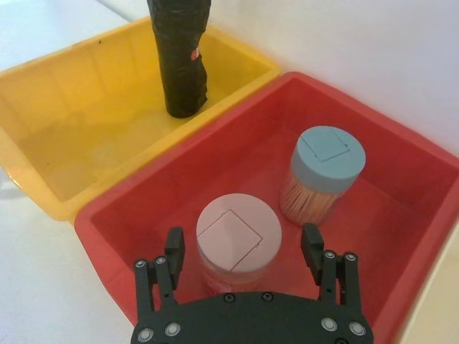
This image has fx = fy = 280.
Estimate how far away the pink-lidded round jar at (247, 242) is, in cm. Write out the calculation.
True size ≈ 4.7 cm
Edges: (197, 245), (281, 240)
Apparent size = √((281 − 197)² + (245 − 240)²) = 84 px
Distance = focal length × true size / apparent size = 280 × 4.7 / 84 = 15.7 cm
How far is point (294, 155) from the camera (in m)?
0.21
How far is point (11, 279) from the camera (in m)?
0.22
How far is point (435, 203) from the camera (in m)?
0.22
